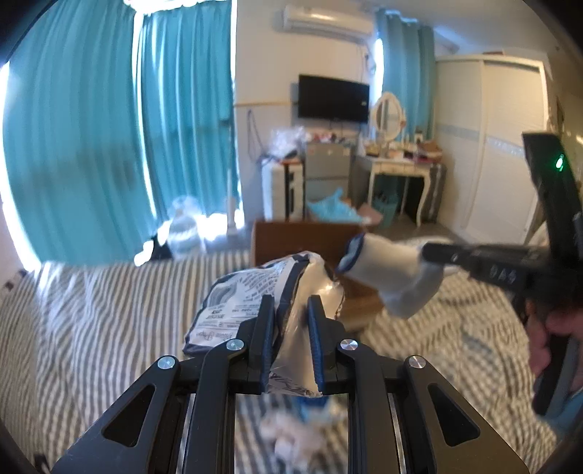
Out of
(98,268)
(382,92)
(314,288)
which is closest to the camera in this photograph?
(314,288)

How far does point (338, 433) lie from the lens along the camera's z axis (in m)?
0.217

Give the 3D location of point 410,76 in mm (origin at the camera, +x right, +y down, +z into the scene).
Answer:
(1278, -1803, 1624)

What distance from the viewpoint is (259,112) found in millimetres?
1714

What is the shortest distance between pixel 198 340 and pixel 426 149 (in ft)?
8.031

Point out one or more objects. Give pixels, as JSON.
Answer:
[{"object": "striped bedcover", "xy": [91, 310]}]

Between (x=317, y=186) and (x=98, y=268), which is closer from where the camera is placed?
(x=98, y=268)

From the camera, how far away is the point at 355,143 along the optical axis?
1.966 meters

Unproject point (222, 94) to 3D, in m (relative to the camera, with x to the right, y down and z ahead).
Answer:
(-0.613, -1.358, 1.624)

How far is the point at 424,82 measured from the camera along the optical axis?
1.661 m

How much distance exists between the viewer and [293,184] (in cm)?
170.7

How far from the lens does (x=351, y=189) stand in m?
2.043

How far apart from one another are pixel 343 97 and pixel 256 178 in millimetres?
1140

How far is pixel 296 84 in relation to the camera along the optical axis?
5.326 feet

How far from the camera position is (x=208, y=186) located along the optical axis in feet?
6.548

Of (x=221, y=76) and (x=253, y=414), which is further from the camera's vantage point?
(x=221, y=76)

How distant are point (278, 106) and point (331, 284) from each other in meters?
2.018

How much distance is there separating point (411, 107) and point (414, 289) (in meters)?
2.531
